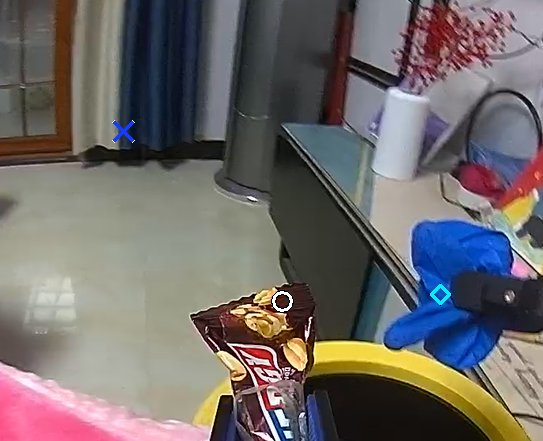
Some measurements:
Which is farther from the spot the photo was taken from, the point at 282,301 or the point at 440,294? point at 440,294
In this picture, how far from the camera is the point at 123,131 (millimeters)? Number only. 1988
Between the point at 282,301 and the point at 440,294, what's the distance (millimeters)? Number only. 132
